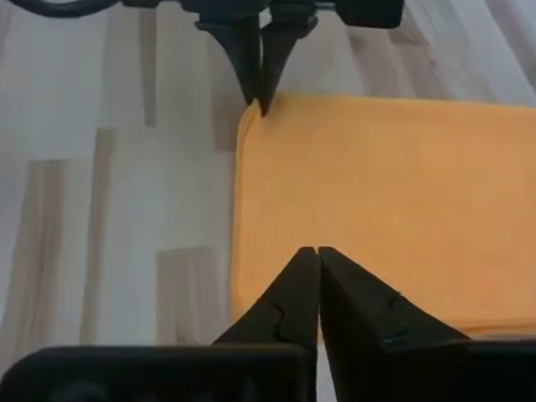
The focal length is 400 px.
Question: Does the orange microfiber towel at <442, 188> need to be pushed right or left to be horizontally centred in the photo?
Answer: Left

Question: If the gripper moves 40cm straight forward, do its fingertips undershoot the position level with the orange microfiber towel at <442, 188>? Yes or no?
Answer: No

